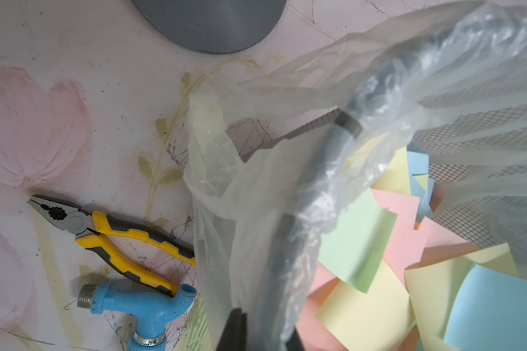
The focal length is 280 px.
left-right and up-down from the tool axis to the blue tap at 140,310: 12.0cm left, then 16.4cm down.
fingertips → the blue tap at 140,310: 24.1cm.
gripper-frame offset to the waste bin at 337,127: 2.3cm right, then 5.9cm up, then 1.6cm forward.
